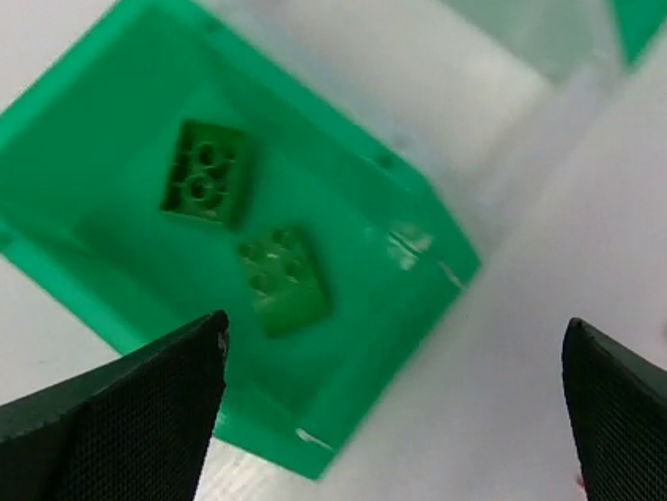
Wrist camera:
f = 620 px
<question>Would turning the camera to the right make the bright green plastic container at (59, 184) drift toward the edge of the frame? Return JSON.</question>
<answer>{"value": "yes"}</answer>
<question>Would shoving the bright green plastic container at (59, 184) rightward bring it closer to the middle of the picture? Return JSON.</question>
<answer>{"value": "yes"}</answer>
